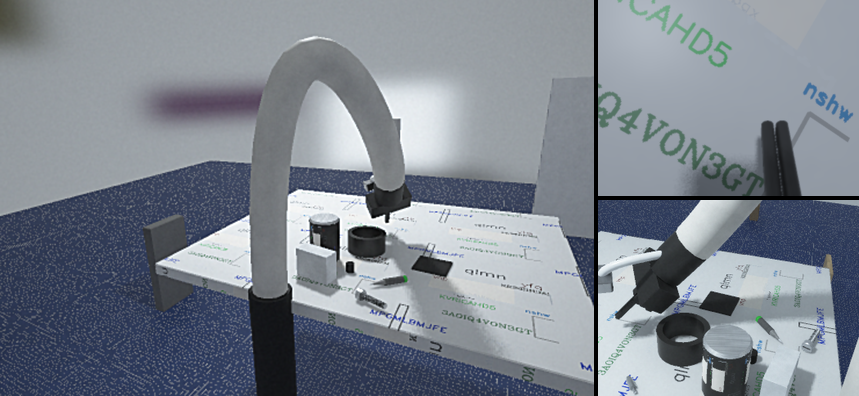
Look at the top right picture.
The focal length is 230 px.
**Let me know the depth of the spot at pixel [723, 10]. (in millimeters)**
about 129 mm

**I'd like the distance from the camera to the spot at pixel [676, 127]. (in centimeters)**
about 12.4 cm

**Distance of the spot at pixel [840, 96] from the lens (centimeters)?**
about 14.1 cm

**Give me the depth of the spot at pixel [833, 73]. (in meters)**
about 0.140 m

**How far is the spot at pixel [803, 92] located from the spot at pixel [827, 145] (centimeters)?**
about 3.6 cm

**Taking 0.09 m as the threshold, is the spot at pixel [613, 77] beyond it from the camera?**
yes

